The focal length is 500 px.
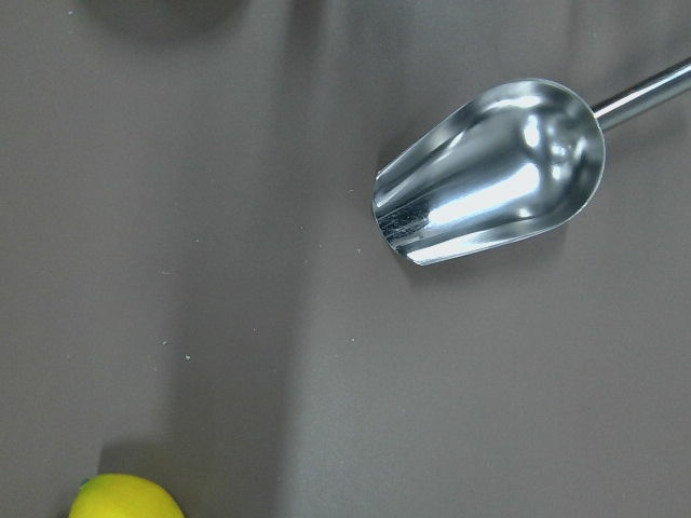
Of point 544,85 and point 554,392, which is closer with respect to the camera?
point 544,85

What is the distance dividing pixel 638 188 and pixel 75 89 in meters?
0.40

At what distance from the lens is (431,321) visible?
1.150 ft

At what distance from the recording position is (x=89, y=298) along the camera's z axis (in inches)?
14.03

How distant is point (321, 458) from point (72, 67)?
330 mm

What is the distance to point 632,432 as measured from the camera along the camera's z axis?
347 millimetres

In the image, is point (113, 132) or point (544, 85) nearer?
point (544, 85)

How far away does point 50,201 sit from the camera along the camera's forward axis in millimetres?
357

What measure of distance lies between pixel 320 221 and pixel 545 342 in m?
0.18

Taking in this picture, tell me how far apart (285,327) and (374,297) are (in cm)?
6.6

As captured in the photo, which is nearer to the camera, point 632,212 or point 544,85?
point 544,85

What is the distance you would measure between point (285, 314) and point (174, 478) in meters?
0.14

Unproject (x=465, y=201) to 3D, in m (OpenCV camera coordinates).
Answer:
(0.078, -0.037, 0.327)

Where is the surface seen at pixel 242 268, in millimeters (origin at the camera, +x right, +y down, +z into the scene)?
(-74, 8, 354)

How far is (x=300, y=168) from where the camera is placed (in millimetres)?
352

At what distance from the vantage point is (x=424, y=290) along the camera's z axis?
0.35 metres

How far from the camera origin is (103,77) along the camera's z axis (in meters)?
0.36

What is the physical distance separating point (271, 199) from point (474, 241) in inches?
5.62

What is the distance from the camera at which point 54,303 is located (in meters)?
0.36

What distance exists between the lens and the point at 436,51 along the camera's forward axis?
1.148ft

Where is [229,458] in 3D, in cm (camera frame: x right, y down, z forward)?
(-8.3, 14.3, 35.4)
